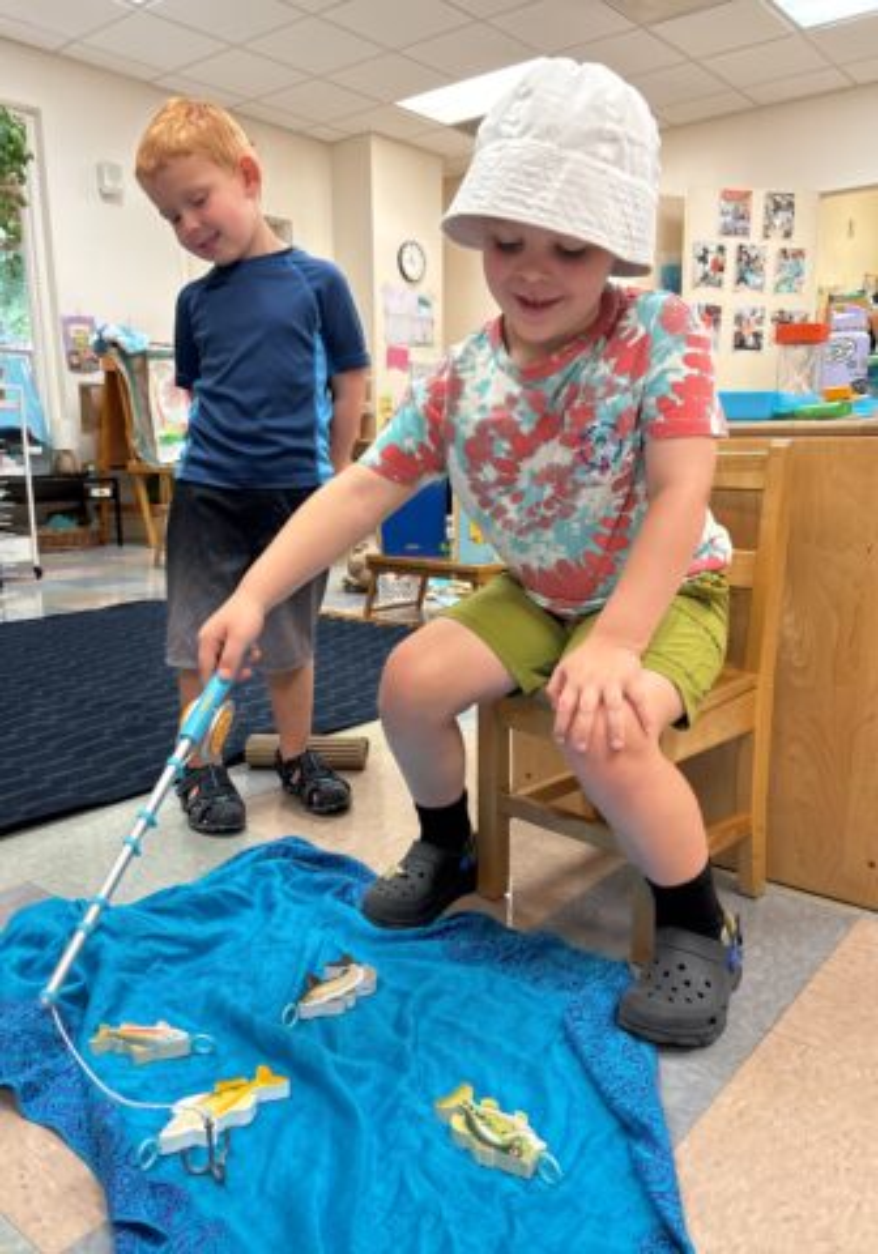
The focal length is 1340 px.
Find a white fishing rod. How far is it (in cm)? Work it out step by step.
Pixel: (189, 740)
Edge pixels: (43, 1004), (231, 680)
Size in the image = sqrt((231 - 43)**2 + (1004 - 680)**2) = 375 px
Physical size ~ 39.3 cm
Distance from the camera = focal length * physical size / size in the image = 1340 * 39.3 / 375 = 140.4 cm
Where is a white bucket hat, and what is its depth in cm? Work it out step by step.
Pixel: (565, 163)
Edge pixels: (474, 158), (657, 171)
Size in the image = sqrt((657 - 474)**2 + (171 - 158)**2) = 183 px
Physical size ~ 18.0 cm
Distance from the camera = focal length * physical size / size in the image = 1340 * 18.0 / 183 = 131.8 cm
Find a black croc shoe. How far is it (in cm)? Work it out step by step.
Pixel: (685, 988)
Edge pixels: (644, 1038), (738, 923)
Size in the image = sqrt((738 - 644)**2 + (1038 - 923)**2) = 149 px
Physical size ~ 16.0 cm
Distance from the camera = focal length * physical size / size in the image = 1340 * 16.0 / 149 = 143.9 cm
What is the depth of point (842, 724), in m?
1.731
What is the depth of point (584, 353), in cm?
147.6
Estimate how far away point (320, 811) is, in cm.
206.8
